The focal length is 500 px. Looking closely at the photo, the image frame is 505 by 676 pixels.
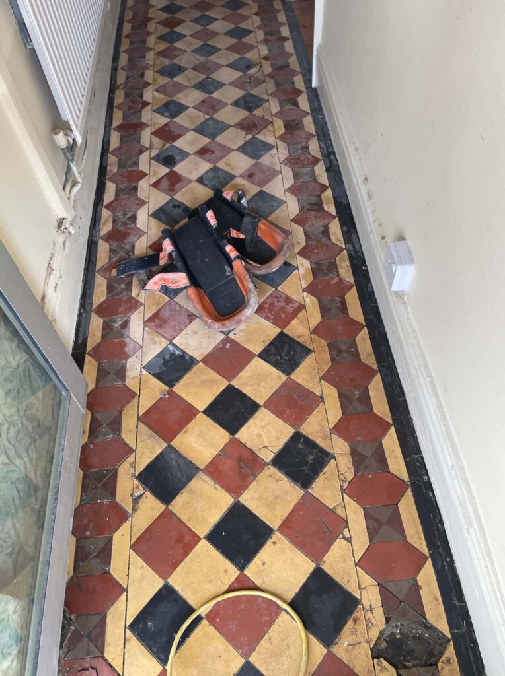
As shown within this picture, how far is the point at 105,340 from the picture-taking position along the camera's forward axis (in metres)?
1.83

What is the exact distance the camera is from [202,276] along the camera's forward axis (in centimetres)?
185

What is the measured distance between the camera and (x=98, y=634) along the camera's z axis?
4.28 ft

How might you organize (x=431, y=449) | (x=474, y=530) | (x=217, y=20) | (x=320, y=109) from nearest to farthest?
(x=474, y=530)
(x=431, y=449)
(x=320, y=109)
(x=217, y=20)

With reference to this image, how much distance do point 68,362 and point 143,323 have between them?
1.25 feet

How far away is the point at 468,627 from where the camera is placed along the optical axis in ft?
4.17

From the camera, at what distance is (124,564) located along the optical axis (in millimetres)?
1402

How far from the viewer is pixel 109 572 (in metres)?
1.39

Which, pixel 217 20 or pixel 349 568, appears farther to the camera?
pixel 217 20

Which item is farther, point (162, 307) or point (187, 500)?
point (162, 307)

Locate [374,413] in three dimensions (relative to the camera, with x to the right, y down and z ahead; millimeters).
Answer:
(397, 247, 1620)

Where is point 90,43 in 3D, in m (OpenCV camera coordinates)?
(-0.78, -1.42, 2.39)

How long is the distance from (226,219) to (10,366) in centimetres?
112

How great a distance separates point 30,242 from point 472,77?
1.31 metres

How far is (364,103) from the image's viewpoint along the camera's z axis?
1.91m

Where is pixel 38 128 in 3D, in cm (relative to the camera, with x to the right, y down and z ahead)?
(-78, -76, 180)

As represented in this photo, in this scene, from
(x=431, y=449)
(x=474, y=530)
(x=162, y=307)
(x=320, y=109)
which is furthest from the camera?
(x=320, y=109)

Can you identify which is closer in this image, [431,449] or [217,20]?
[431,449]

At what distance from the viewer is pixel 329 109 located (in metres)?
2.43

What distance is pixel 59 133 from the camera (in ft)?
6.27

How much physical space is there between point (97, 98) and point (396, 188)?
5.64ft

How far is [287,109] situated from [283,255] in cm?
111

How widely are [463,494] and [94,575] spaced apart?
3.35 ft
